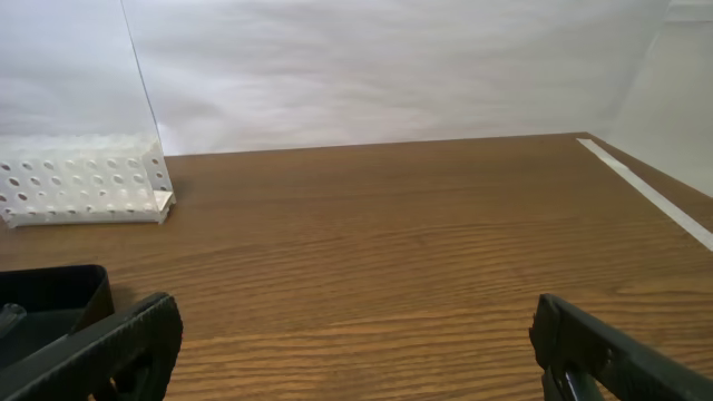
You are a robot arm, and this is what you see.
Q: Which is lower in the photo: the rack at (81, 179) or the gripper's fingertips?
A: the gripper's fingertips
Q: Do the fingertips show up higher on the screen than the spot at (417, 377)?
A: yes
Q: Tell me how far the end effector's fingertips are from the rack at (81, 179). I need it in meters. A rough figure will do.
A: 0.44 meters
